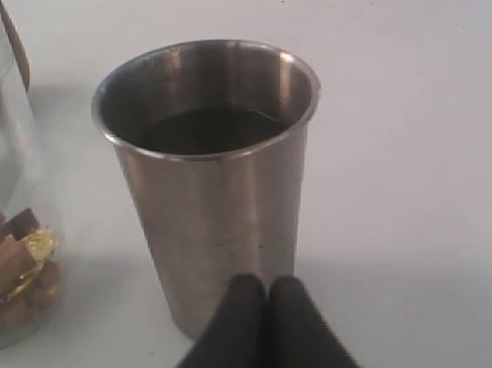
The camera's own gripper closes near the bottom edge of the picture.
To reach the steel tumbler, the hand has to go left.
The gripper's remaining advance to be level with the steel tumbler is 10 centimetres.
